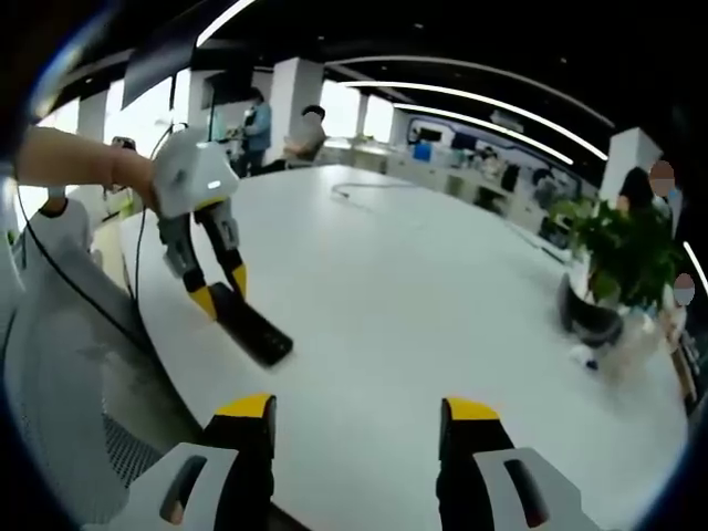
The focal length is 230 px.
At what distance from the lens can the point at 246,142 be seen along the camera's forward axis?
1885 millimetres

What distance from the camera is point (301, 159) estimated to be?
181.6 centimetres

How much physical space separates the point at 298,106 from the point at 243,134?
4.241 feet

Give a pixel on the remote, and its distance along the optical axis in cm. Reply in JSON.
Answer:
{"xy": [253, 329], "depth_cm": 23.4}

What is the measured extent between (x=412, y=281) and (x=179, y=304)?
34.8 cm

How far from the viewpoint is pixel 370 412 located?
190 mm

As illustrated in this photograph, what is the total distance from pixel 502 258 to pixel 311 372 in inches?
20.69

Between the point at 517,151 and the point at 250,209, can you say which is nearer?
the point at 250,209

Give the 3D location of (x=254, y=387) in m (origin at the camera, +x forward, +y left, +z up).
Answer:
(0.191, 0.095, -0.098)

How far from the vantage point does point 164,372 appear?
175 millimetres

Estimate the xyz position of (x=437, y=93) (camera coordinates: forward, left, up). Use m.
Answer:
(3.301, -1.627, 3.799)

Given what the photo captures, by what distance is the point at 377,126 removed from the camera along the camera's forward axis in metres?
4.27

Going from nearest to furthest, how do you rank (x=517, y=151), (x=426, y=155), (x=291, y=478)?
(x=291, y=478)
(x=426, y=155)
(x=517, y=151)

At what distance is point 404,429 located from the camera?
0.18 m

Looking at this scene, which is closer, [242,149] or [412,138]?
[242,149]

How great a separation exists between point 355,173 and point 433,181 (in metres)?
1.57

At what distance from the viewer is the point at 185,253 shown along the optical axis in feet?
0.64

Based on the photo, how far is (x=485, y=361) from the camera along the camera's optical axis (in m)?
0.25
